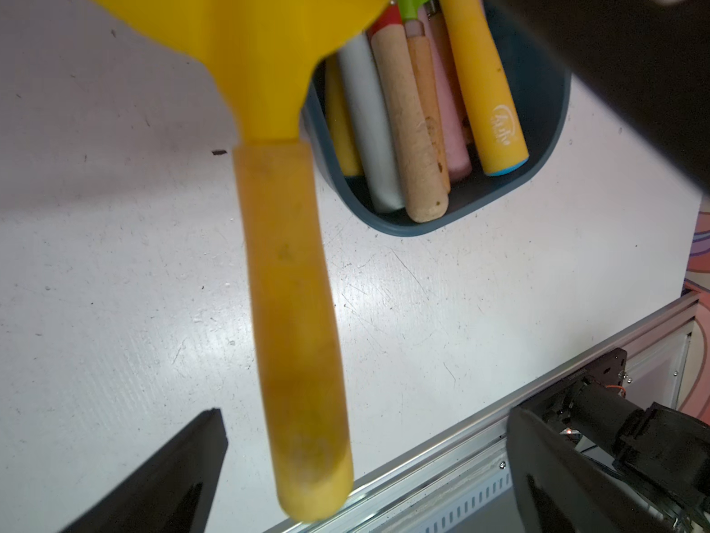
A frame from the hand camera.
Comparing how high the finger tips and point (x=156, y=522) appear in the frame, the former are higher.
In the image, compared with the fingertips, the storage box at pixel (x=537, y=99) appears higher.
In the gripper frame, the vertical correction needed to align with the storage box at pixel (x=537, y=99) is 85 mm up.
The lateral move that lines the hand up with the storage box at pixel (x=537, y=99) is 114 mm right.
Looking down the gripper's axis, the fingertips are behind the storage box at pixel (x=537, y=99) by 157 mm.
